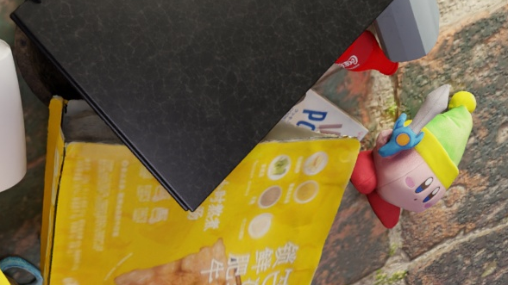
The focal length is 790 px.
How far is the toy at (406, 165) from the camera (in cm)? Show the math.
Edge pixels: (367, 198), (475, 99)
True size ≈ 13.8 cm
Size in the image = √((475 − 367)² + (198 − 99)²) = 147 px
Depth = focal length × true size / size in the image = 790 × 13.8 / 147 = 74.2 cm
